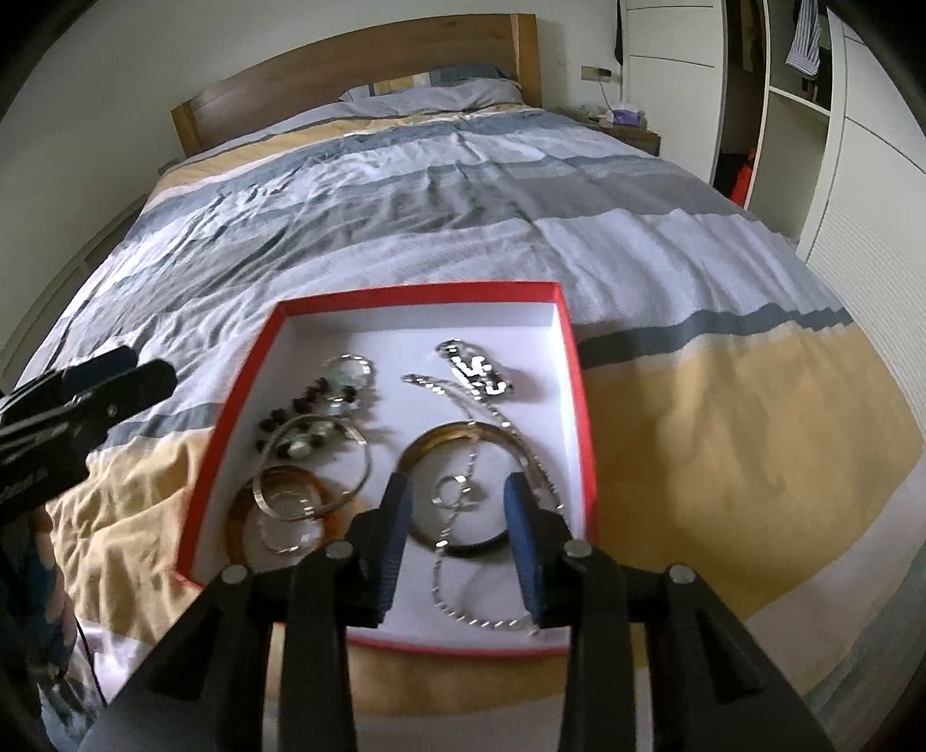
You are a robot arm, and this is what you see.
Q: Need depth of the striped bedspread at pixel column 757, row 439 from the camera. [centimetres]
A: Around 15.7 cm.
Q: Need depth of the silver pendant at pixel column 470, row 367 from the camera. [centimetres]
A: Around 22.3 cm.
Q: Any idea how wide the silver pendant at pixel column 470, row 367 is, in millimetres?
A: Around 23 mm.
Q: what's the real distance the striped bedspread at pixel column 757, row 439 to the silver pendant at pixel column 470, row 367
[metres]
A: Around 0.191 m.
